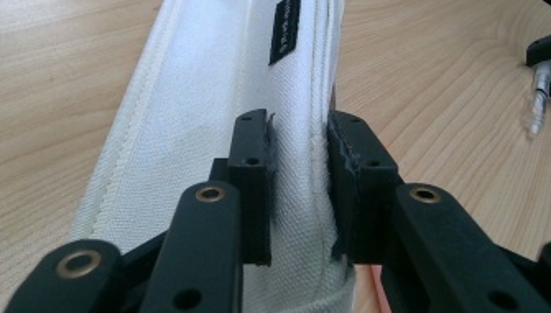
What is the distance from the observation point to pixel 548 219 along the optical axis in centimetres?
23.4

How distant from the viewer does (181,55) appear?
204mm

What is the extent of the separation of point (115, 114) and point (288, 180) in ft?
0.391

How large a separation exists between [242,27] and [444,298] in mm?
205

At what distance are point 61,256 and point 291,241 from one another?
5.4 cm

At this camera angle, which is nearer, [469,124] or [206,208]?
[206,208]

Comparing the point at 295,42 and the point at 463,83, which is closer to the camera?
the point at 295,42

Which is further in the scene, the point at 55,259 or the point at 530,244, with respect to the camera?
the point at 530,244

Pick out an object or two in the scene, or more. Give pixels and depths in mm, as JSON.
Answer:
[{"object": "white cloth", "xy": [198, 114], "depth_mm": 186}]

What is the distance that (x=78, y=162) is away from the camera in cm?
16.2

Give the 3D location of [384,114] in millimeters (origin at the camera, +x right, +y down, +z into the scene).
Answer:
(74, -29, 243)

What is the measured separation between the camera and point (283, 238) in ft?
0.319

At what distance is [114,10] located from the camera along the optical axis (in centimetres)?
22.0

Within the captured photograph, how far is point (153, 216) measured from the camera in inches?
6.01

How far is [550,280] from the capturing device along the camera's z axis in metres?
0.058

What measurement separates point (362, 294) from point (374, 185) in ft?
0.348

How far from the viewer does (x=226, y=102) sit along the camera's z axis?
19.3cm

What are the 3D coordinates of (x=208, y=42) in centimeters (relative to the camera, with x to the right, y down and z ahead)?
(-4.1, -6.9, 21.3)
